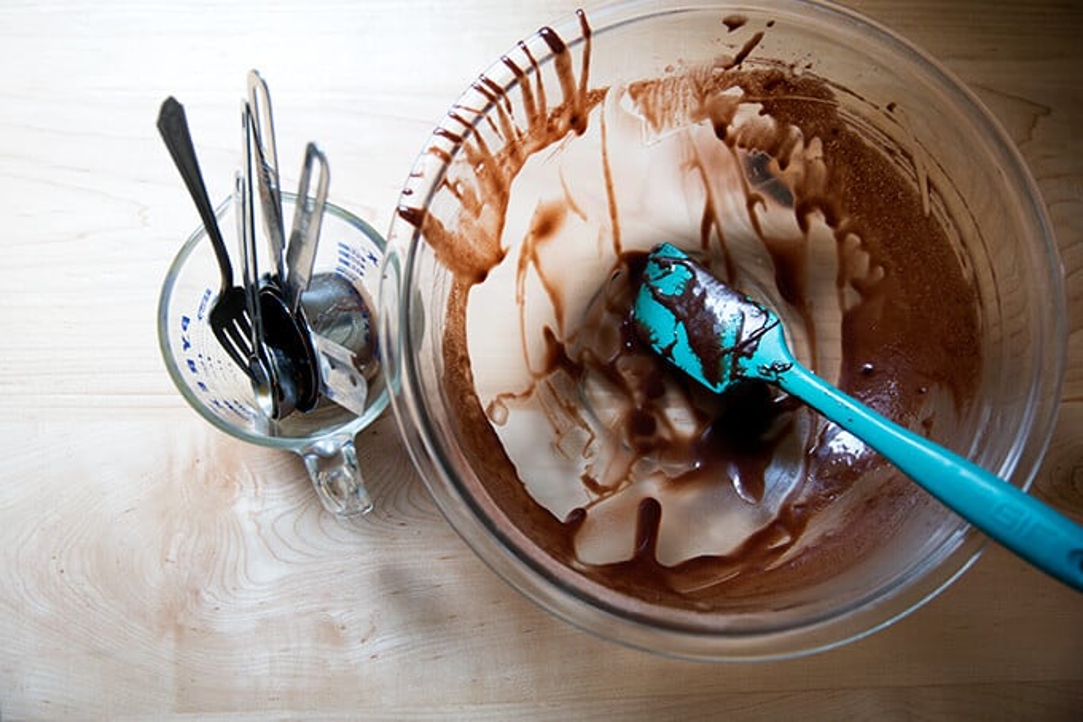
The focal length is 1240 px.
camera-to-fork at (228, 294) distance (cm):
46.1
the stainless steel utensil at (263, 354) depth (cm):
46.1
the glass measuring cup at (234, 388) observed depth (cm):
49.5
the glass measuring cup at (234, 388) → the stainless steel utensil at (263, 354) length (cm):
4.1
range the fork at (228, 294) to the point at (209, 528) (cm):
10.9
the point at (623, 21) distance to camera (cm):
45.8
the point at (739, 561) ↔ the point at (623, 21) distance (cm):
21.2
